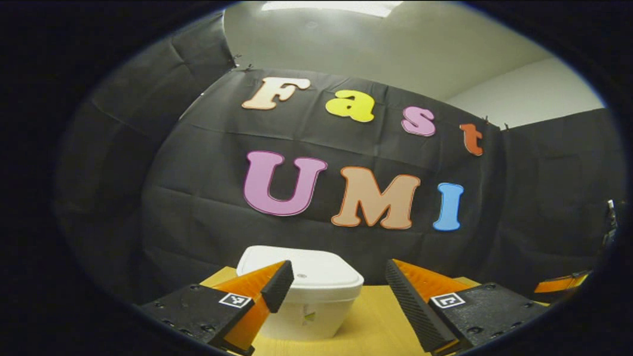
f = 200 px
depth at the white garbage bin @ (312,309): 229 millimetres
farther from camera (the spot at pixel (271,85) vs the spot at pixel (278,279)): the spot at pixel (271,85)
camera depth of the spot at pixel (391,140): 780 millimetres
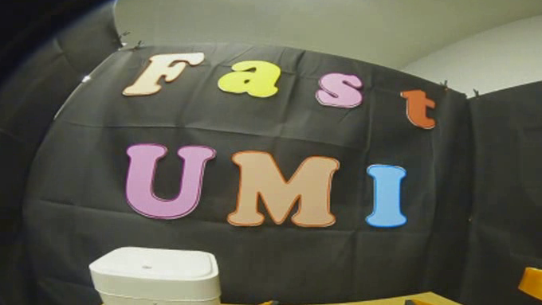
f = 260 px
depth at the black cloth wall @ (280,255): 742 millimetres
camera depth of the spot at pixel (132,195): 744 millimetres
